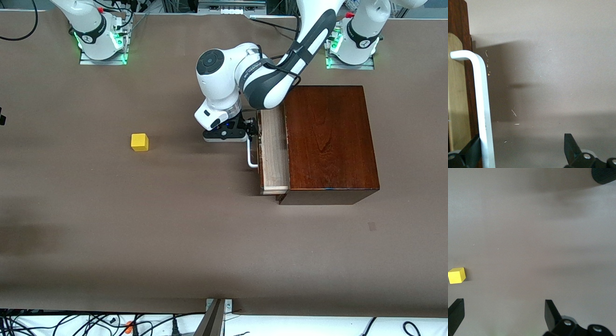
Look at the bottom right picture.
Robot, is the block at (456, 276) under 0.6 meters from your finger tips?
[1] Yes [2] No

1

